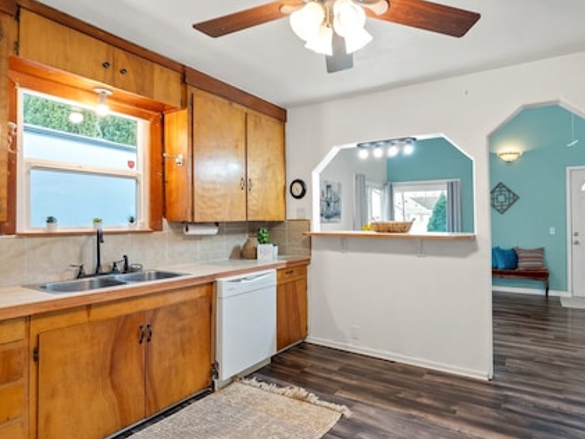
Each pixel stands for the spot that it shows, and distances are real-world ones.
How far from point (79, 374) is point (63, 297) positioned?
0.45m

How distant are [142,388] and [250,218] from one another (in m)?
1.71

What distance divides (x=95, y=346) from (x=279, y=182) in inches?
91.3

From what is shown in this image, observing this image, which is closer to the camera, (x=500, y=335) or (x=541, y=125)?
(x=500, y=335)

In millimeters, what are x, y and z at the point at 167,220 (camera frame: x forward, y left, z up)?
(3309, 1032, -15)

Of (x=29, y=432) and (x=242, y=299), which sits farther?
(x=242, y=299)

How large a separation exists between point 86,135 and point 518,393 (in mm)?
3744

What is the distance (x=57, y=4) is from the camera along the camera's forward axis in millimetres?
2324

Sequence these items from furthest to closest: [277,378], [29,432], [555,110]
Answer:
[555,110], [277,378], [29,432]

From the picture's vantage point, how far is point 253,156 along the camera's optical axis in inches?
145

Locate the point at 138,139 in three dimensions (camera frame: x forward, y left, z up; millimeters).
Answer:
(3245, 1226, 648)

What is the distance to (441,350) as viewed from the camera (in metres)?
2.95

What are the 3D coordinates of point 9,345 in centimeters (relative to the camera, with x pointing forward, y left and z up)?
(193, 131, -60)

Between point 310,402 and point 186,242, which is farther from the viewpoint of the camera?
point 186,242

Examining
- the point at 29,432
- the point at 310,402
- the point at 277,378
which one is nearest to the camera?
the point at 29,432

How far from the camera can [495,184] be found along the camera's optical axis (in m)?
5.93

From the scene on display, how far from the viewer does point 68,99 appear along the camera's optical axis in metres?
2.76

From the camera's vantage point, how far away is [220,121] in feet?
11.0

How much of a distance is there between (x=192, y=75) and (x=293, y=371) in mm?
2603

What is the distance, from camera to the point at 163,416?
2.55 metres

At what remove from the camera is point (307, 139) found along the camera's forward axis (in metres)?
3.91

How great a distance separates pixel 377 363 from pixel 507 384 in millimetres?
1105

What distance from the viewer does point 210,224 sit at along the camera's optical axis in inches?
144
